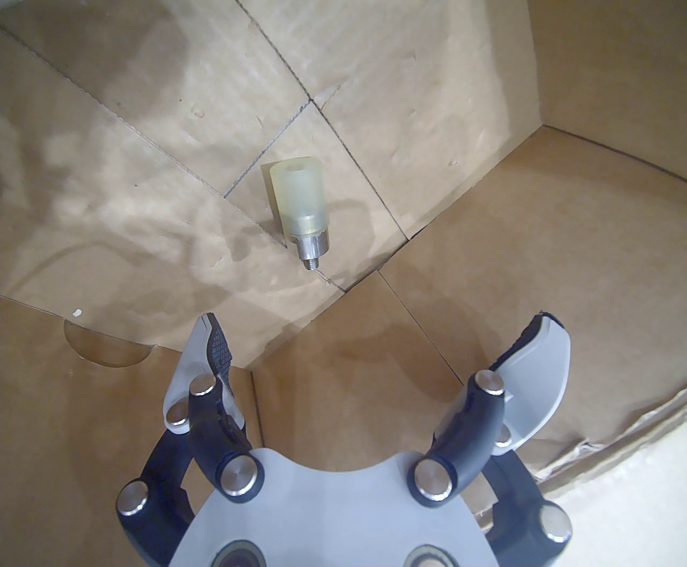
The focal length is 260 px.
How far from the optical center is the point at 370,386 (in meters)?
0.158

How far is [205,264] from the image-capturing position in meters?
0.150

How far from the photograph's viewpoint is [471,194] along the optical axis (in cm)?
17.2

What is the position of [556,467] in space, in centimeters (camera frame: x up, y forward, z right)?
(-7.1, 9.6, 8.5)

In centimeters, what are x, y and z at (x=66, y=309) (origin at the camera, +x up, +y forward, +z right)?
(-1.2, 13.5, -15.3)

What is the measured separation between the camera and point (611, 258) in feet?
0.362

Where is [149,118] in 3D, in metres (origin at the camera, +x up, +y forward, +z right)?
(0.068, 0.098, -0.077)

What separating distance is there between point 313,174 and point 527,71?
0.138 metres

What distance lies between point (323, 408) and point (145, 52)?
0.647 ft

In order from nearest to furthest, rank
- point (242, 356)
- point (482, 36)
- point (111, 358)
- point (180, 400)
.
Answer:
point (180, 400)
point (482, 36)
point (111, 358)
point (242, 356)

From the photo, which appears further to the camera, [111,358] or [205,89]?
[111,358]

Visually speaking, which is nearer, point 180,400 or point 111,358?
point 180,400

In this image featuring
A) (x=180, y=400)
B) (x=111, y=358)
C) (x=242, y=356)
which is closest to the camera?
(x=180, y=400)

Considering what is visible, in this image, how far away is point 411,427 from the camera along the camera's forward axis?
5.30 inches

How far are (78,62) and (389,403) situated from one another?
0.203m

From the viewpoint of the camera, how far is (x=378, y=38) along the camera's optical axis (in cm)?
10.5

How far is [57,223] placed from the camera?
0.356ft

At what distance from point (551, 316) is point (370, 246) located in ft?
0.387

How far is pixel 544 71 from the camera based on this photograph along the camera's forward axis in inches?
5.08

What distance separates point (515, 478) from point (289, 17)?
174 millimetres

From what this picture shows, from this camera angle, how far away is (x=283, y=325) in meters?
0.207

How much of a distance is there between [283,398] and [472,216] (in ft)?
0.608

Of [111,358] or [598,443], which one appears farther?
[111,358]
